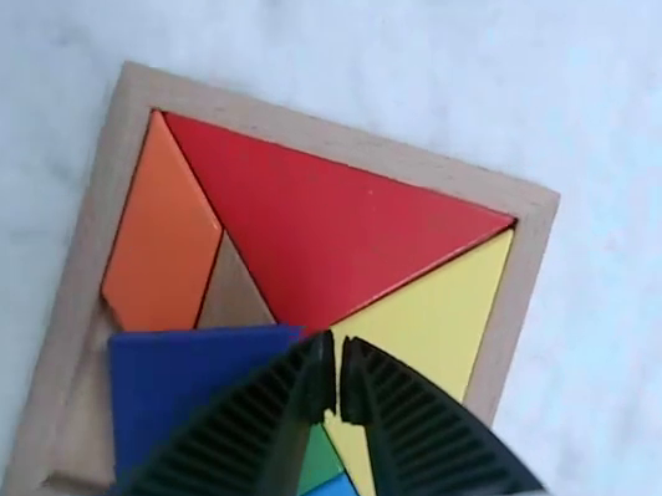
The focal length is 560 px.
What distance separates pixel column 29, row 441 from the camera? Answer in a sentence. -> From the lens, pixel column 29, row 441 is about 5.9 inches away.
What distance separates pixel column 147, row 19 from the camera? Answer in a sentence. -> From the lens, pixel column 147, row 19 is about 6.0 inches away.
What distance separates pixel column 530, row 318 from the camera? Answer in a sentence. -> From the lens, pixel column 530, row 318 is about 6.1 inches away.
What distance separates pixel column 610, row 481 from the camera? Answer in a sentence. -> From the lens, pixel column 610, row 481 is about 6.1 inches away.
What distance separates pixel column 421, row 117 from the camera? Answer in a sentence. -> From the lens, pixel column 421, row 117 is about 6.1 inches away.
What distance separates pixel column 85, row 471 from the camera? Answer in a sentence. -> From the lens, pixel column 85, row 471 is about 6.0 inches away.
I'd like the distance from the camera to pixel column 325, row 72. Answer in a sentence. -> The distance from the camera to pixel column 325, row 72 comes out to 6.0 inches.
